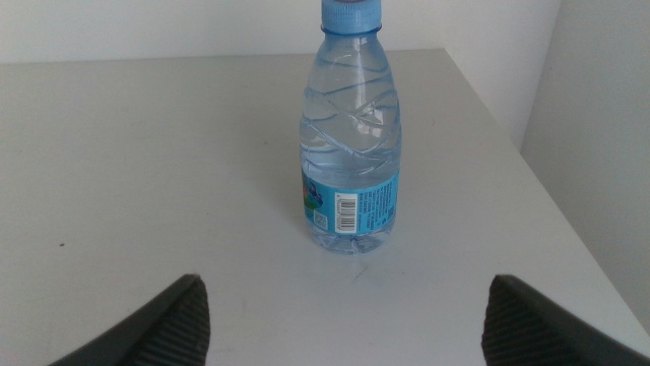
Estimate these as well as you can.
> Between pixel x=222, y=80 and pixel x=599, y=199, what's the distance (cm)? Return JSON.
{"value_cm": 48}
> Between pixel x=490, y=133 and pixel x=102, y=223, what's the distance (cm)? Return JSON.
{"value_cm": 36}
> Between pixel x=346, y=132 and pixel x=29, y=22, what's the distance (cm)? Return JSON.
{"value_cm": 51}
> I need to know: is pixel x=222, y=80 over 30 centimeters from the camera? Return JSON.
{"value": true}
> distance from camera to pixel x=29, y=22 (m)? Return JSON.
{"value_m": 0.57}
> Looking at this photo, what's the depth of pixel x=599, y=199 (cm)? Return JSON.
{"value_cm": 56}
